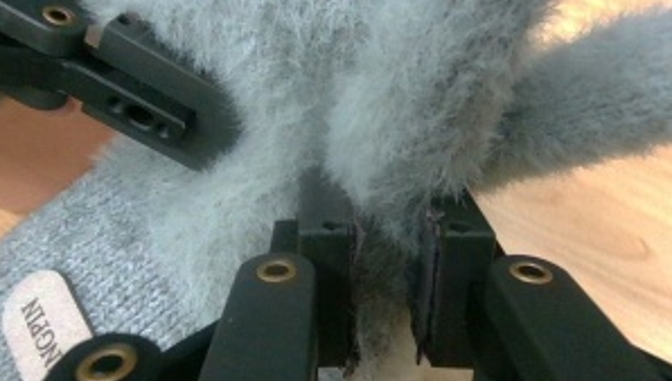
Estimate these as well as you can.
- pixel (199, 68) depth estimate: 104 millimeters
- point-to-point distance pixel (163, 134)–pixel (479, 269): 84 millimeters
- viewer distance to pixel (321, 28): 83 millimeters
- depth to pixel (163, 134): 122 millimeters
